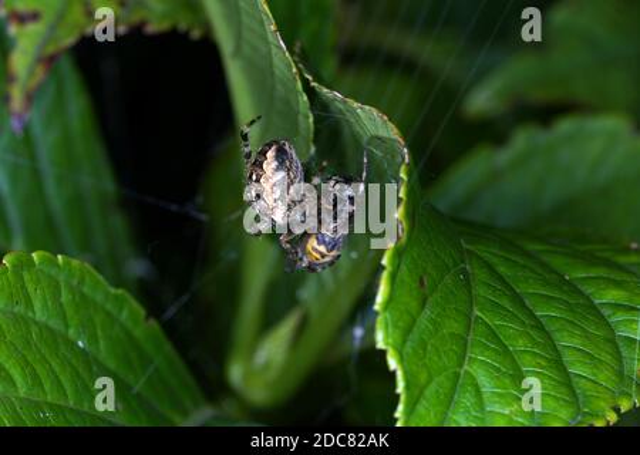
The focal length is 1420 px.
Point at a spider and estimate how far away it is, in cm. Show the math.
Location: (279, 206)
Edges: (242, 127), (337, 259)
Apparent size = √((337 - 242)² + (259 - 127)²) = 163 px
True size ≈ 2.4 cm
Depth = focal length · true size / apparent size = 1420 · 2.4 / 163 = 20.9 cm
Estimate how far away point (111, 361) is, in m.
0.208
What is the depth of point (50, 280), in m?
0.200
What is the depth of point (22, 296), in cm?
19.3
